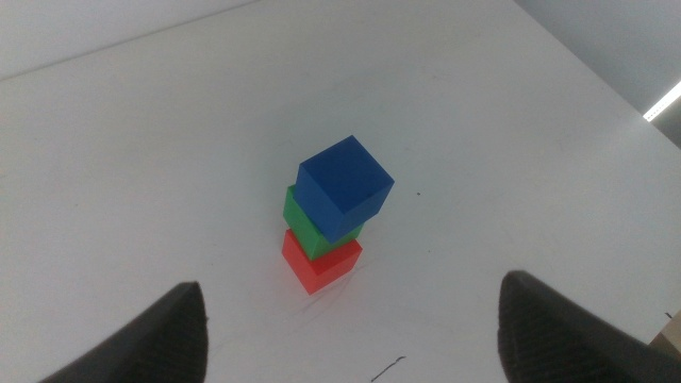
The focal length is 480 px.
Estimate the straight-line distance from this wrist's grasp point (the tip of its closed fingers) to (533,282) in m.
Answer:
0.041

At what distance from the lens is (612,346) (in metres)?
0.081

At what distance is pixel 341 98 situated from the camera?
1.975ft

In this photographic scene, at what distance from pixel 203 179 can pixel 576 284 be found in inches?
16.01

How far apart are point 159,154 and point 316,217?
24.3 centimetres

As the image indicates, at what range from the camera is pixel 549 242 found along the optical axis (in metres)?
0.530

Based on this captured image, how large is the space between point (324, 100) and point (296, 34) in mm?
120

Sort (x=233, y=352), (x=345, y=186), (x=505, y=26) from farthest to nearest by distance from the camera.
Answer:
(x=505, y=26) > (x=233, y=352) > (x=345, y=186)

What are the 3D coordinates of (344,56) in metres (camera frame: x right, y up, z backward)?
(-0.002, 0.183, -0.642)

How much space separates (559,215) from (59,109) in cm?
57.0

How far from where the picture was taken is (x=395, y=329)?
454mm

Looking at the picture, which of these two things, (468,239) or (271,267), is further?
(468,239)

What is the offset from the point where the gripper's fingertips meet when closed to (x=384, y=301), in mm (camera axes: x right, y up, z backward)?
(34, -76, -348)

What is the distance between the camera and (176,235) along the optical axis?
473 mm

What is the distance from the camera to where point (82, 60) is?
1.869ft

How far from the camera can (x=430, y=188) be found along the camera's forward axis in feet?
1.791

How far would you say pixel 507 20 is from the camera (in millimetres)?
732

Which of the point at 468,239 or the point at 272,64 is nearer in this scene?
the point at 468,239

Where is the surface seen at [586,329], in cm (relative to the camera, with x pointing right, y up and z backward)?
(4.3, -2.4, -8.7)

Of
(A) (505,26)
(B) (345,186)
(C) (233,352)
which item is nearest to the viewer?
(B) (345,186)

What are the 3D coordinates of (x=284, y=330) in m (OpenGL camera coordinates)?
(-0.056, -0.124, -0.439)

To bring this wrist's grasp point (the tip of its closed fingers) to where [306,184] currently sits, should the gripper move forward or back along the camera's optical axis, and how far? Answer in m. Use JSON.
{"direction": "forward", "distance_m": 0.233}

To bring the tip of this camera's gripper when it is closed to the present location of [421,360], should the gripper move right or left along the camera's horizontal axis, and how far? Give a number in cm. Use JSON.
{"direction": "right", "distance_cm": 6.6}

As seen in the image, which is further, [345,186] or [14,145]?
[14,145]

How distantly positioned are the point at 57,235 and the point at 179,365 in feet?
1.398

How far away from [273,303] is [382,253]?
0.397 feet

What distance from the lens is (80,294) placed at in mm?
429
